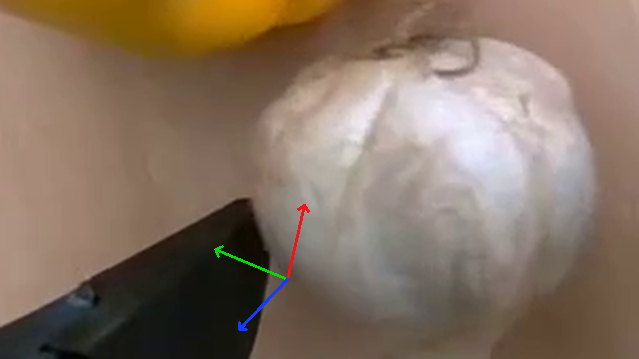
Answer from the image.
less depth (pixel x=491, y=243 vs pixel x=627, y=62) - Pixel x=491, y=243
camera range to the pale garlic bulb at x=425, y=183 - 84 millimetres
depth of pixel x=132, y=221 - 143 millimetres
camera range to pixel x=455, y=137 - 84 millimetres
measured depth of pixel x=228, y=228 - 96 millimetres
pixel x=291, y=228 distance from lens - 93 millimetres
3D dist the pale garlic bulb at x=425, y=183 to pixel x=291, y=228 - 20 millimetres
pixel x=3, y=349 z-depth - 68 millimetres
